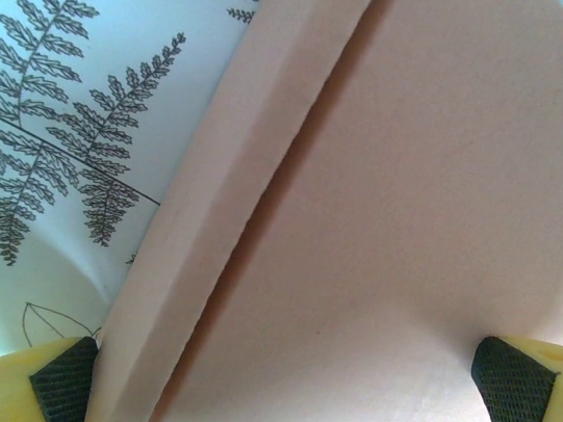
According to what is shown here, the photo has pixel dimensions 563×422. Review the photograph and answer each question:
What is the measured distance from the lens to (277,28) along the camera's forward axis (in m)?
0.070

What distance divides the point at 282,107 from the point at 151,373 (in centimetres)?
5.1

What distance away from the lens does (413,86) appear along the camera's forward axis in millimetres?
78

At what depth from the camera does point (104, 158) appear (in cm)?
8.5

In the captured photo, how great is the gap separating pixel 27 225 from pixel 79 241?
1.1cm

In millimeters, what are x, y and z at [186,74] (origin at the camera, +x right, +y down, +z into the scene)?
(-20, -28, 84)

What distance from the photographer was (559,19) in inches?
3.77

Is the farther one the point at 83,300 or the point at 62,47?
the point at 83,300

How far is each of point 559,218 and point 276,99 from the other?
90 millimetres

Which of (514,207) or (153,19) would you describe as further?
(514,207)

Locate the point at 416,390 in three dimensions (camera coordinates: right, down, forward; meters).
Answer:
(0.035, 0.046, 0.104)

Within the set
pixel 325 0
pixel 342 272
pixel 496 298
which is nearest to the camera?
pixel 325 0

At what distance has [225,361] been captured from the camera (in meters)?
0.078

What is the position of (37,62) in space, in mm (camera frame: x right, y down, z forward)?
(-45, -28, 74)

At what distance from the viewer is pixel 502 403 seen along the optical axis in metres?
0.085

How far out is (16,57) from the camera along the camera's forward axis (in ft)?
0.239

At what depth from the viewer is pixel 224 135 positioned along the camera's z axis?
0.239 feet

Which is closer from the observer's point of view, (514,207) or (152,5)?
(152,5)

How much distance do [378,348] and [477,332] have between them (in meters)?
0.032

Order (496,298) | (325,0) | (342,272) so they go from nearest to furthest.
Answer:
(325,0) → (342,272) → (496,298)

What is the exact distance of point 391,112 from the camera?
7.8cm

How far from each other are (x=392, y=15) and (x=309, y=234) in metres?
0.043

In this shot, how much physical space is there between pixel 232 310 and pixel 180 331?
10mm
